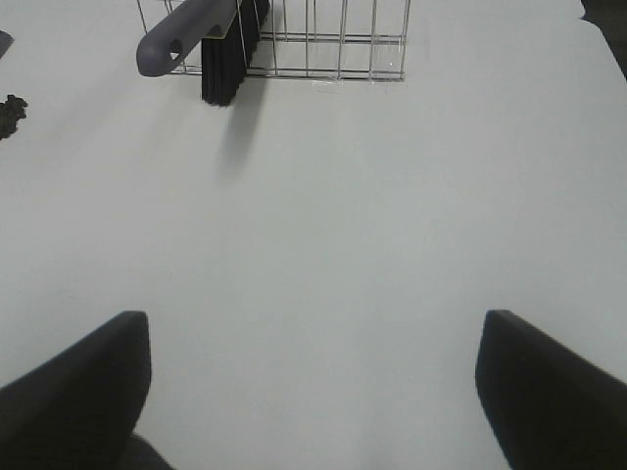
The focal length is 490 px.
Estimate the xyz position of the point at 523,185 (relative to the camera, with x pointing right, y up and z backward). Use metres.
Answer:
(0.197, 0.030, -0.462)

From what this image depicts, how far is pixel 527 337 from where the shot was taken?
0.10m

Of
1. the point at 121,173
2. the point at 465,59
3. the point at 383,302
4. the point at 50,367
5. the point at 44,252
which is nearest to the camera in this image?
the point at 50,367

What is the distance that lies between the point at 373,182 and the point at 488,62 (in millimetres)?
247

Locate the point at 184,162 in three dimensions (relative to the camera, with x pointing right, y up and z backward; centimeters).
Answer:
(-12.9, 5.6, -49.2)

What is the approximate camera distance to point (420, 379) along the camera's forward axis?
34.7 centimetres

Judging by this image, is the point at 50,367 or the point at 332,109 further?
the point at 332,109

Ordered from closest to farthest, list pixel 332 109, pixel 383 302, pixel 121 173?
pixel 383 302 → pixel 121 173 → pixel 332 109

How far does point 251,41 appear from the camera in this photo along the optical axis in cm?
59.5

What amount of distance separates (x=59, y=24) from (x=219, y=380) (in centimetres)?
55.8

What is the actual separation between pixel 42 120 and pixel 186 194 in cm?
20.4

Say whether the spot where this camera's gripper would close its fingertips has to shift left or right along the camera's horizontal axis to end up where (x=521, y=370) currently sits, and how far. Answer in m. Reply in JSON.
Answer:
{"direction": "right", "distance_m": 0.041}

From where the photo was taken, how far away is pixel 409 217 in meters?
0.44

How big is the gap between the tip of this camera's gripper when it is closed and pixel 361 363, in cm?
24.9

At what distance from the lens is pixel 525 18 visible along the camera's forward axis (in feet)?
2.14

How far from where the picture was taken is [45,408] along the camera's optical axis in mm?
76

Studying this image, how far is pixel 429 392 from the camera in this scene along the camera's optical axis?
1.120ft

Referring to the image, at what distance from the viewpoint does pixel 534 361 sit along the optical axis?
94 mm

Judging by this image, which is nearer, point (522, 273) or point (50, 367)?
point (50, 367)

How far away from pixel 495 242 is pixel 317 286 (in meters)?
0.16

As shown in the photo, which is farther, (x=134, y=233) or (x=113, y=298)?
(x=134, y=233)

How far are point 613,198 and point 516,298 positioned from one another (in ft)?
0.51

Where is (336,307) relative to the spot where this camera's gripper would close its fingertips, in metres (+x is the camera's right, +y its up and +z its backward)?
(0.018, -0.040, -0.264)

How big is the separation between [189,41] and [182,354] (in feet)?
0.82

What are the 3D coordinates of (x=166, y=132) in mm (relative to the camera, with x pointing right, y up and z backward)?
(-156, 90, -520)

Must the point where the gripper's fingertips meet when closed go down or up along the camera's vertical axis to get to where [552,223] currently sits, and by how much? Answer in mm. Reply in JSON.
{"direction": "up", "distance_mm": 26}

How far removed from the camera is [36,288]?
401mm
